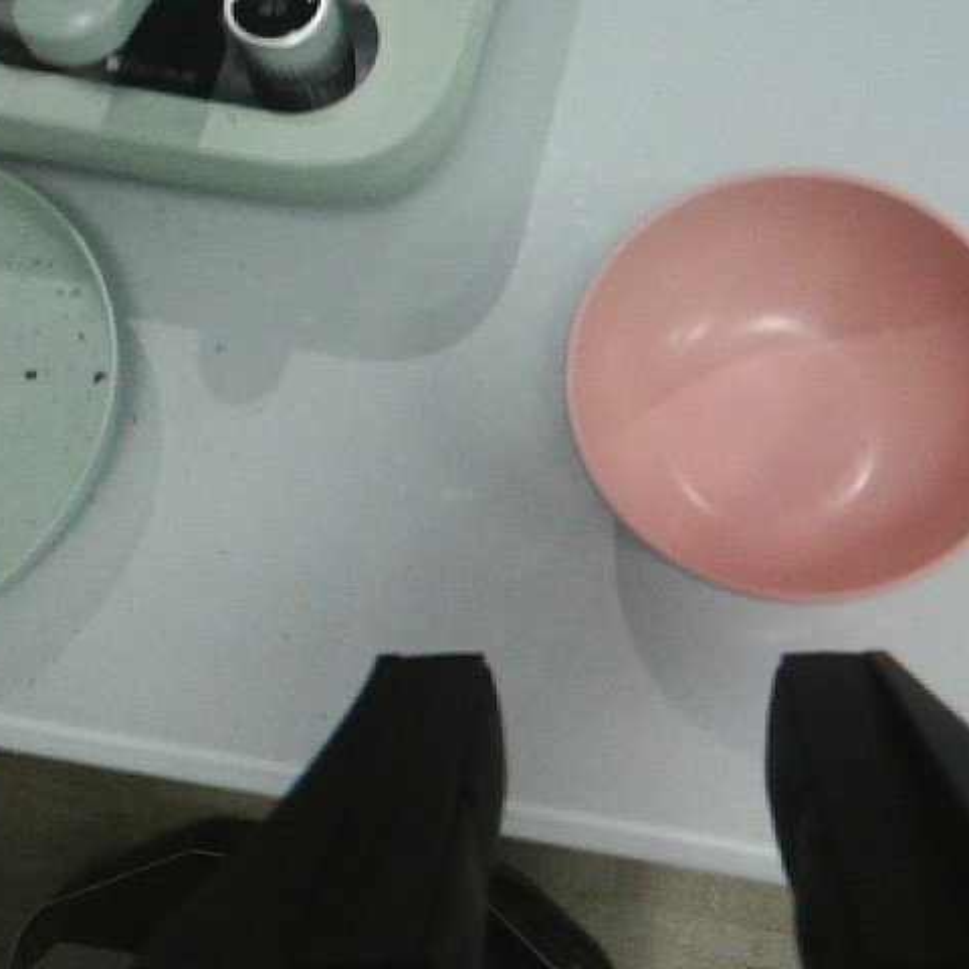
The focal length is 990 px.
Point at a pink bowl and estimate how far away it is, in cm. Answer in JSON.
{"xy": [800, 378], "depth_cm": 33.8}
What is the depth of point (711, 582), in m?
0.272
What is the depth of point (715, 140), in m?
0.377
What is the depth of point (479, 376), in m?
0.351
